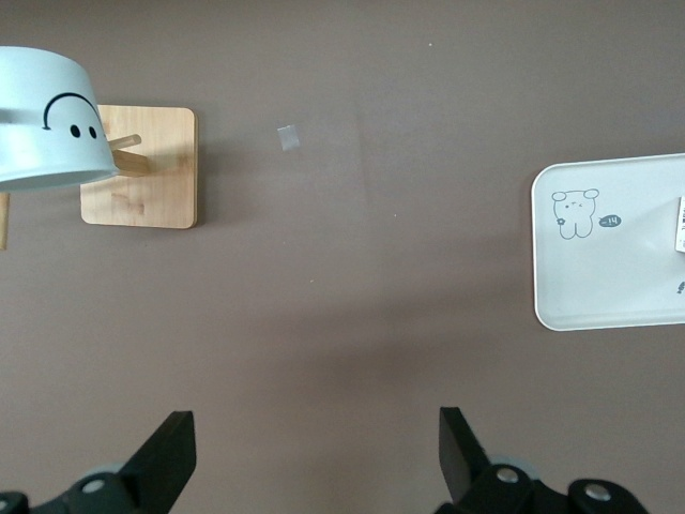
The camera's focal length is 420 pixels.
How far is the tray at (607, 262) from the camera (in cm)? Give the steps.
Real size ≈ 21.9 cm
Edges: (607, 161), (612, 327)
Size in the image = sqrt((612 - 607)^2 + (327 - 161)^2) = 166 px
Distance = focal length * real size / size in the image = 420 * 21.9 / 166 = 55.4 cm
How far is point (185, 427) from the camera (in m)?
0.14
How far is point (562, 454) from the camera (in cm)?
58.0
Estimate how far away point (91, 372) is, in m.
0.61
